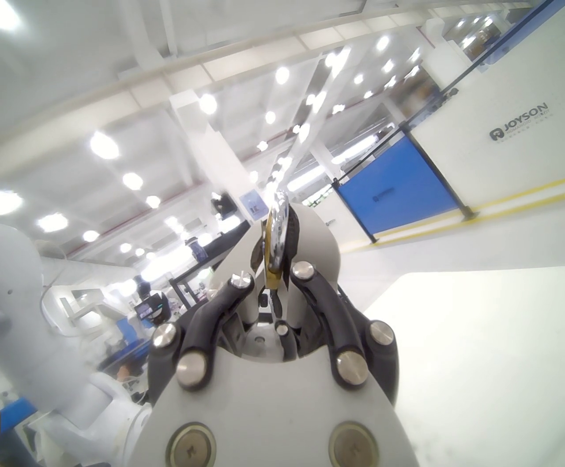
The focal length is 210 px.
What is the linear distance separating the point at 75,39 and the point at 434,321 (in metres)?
3.002

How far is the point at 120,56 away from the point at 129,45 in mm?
140

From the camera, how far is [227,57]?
7.826 feet

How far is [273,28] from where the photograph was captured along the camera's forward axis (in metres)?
2.653

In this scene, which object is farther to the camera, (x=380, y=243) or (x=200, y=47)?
(x=380, y=243)

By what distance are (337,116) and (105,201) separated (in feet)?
16.223

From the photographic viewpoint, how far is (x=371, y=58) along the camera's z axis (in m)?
3.732

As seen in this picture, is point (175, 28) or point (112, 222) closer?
point (175, 28)

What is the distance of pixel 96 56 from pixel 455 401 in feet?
10.209

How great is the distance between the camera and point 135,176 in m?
3.232

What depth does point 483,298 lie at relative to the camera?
1.297ft

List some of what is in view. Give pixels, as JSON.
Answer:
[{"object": "lock", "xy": [276, 239]}]

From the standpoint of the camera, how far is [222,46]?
2508mm

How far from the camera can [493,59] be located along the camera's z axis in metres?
1.253

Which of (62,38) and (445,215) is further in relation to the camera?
(445,215)

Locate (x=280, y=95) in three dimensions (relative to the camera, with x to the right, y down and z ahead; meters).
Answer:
(0.058, -2.098, 3.403)

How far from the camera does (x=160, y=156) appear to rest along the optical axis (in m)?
3.188

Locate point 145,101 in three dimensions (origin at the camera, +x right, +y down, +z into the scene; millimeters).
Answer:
(-1318, -1229, 2066)
